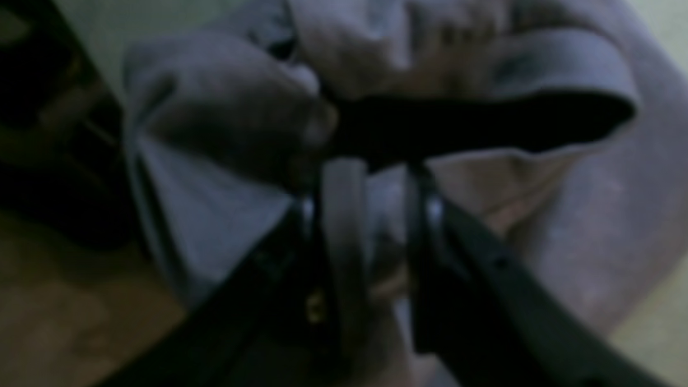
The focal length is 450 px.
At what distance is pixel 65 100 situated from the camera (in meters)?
1.001

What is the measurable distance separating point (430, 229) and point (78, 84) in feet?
3.618

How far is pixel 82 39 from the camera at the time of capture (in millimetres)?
247

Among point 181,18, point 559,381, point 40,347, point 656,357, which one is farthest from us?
point 40,347

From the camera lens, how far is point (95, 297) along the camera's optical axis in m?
0.992

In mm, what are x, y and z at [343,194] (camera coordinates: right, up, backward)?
(0, 0, -96)

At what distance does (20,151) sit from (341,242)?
1.165 metres

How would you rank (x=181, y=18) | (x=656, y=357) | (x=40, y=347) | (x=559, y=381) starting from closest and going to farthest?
(x=559, y=381), (x=656, y=357), (x=181, y=18), (x=40, y=347)

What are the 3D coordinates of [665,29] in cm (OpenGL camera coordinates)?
(15.4, 7.9, -20.9)

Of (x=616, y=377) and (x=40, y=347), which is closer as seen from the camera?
(x=616, y=377)

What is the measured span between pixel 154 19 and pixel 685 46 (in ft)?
0.857

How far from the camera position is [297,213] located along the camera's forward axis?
0.098 metres

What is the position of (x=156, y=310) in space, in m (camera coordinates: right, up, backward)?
(-0.390, -0.249, -0.968)

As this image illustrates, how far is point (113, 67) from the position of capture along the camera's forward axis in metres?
0.242

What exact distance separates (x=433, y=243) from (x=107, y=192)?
1.050 meters

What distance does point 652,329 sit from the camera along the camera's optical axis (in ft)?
0.592

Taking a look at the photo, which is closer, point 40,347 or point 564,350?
point 564,350

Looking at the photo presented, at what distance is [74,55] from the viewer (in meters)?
1.022

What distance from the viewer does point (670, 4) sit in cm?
21.1

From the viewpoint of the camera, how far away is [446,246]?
0.279 ft

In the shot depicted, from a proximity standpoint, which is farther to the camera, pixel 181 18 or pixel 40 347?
pixel 40 347

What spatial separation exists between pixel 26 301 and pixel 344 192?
116.2cm
